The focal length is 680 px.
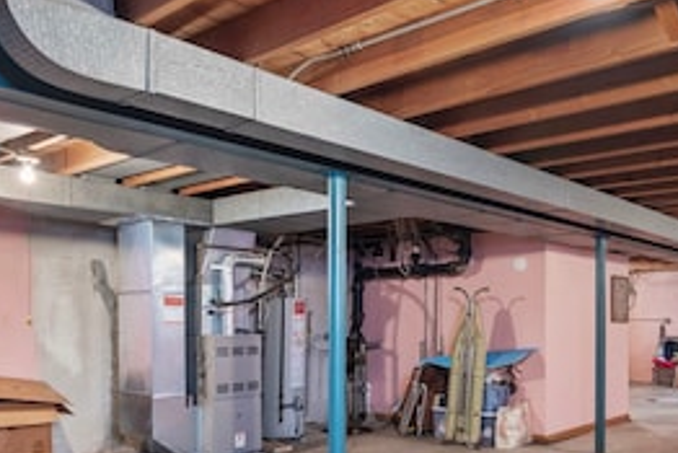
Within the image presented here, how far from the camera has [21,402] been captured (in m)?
5.83

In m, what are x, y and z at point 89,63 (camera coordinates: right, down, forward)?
(-0.81, -0.54, 2.67)

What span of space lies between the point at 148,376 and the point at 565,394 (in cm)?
411

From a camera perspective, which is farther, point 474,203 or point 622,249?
point 622,249

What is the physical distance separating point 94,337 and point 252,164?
12.6 feet

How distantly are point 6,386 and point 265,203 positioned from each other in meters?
2.45

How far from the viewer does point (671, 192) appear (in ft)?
18.3

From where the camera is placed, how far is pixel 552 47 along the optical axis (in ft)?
9.90

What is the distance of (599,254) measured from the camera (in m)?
6.23

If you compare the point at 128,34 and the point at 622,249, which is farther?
the point at 622,249

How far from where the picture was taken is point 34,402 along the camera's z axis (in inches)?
231

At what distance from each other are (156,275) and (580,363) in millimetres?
4400

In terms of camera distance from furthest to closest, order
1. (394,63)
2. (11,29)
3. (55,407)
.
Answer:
(55,407)
(394,63)
(11,29)

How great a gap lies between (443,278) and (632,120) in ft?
13.9

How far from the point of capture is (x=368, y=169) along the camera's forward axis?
4.07 meters

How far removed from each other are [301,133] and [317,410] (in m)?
5.66

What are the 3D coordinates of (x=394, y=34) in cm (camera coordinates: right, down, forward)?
(26, -75, 284)

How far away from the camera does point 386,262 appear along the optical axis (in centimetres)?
822

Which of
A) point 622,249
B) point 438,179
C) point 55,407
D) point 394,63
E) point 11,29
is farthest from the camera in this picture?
point 622,249

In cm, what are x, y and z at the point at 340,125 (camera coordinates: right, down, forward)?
(5, -47, 344)

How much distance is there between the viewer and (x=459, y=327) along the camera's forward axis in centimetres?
727

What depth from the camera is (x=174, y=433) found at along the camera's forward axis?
20.7 ft

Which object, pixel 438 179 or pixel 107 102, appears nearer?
pixel 107 102
